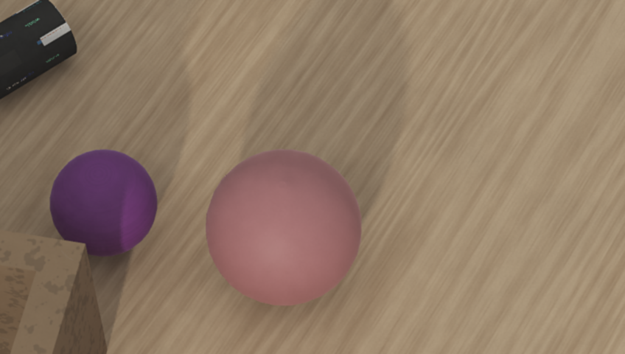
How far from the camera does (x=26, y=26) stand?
2.407 ft

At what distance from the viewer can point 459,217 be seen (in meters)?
0.715

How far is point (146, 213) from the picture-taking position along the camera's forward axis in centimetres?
68.6

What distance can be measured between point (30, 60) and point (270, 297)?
14.6cm

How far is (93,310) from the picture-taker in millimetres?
651

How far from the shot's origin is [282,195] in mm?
654

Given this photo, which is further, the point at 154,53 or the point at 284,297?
the point at 154,53

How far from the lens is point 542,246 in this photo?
2.321ft

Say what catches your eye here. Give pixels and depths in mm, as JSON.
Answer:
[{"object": "ball", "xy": [103, 202], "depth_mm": 676}]

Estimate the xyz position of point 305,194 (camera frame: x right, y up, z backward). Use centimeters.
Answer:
(-0.2, -0.6, -65.5)

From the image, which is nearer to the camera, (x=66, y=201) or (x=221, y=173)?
(x=66, y=201)

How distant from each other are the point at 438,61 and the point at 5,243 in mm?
214

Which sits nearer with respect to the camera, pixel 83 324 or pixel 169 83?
pixel 83 324

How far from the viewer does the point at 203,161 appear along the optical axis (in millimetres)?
730

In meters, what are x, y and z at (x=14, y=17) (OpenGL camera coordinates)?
(-0.118, 0.063, -0.738)

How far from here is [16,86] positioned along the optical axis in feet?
2.418

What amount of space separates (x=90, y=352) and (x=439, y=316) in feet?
0.427
